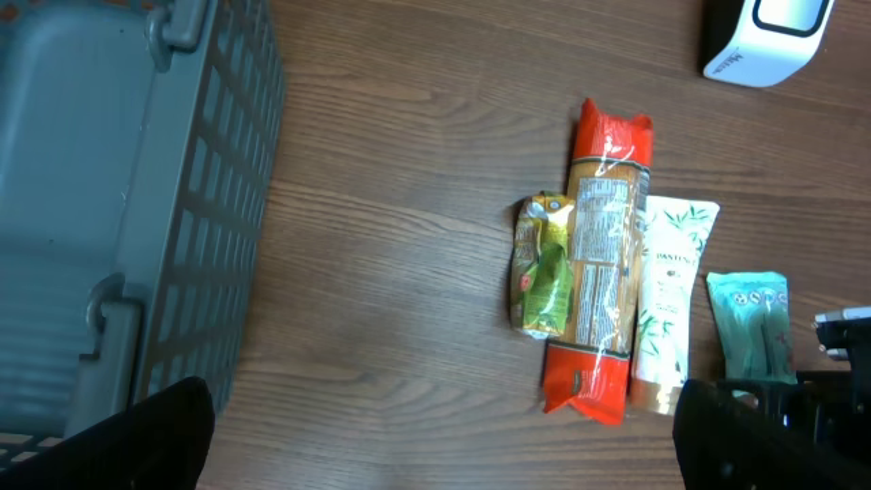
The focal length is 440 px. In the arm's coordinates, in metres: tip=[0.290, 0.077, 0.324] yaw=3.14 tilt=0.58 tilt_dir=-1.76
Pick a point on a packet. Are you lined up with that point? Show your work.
Packet: pixel (539, 263)
Spot straight below the gripper: (393, 319)
Gap right in the image ≈ 0.129 m
Gap up in the image ≈ 0.053 m
Image right, in the arm's axes = (cos(yaw), sin(yaw)) = (cos(3.14), sin(3.14)) = (-1.000, 0.002)
Image up, in the arm's axes = (-sin(yaw), cos(yaw)) = (-0.002, -1.000)
Move = gap right * image right + gap up * image up = 0.129 * (-1.000, 0.002) + 0.053 * (-0.002, -1.000) = (-0.129, -0.053) m
Goal = tip + move = (0.290, 0.077) + (-0.129, -0.053) = (0.161, 0.024) m
Length of the move = sqrt((-0.129)^2 + (-0.053)^2) = 0.139 m
Lined up (within 0.02 m)? 0.139 >= 0.02, so no
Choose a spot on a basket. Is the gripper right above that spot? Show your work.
Basket: pixel (91, 151)
Spot straight below the gripper: (393, 319)
Gap right in the image ≈ -0.273 m
Gap up in the image ≈ 0.148 m
Image right, in the arm's axes = (cos(yaw), sin(yaw)) = (cos(3.14), sin(3.14)) = (-1.000, 0.002)
Image up, in the arm's axes = (-sin(yaw), cos(yaw)) = (-0.002, -1.000)
Move = gap right * image right + gap up * image up = -0.273 * (-1.000, 0.002) + 0.148 * (-0.002, -1.000) = (0.273, -0.149) m
Goal = tip + move = (0.290, 0.077) + (0.273, -0.149) = (0.563, -0.072) m
Length of the move = sqrt(0.273^2 + (-0.149)^2) = 0.311 m
Lined up (within 0.02 m)? 0.311 >= 0.02, so no
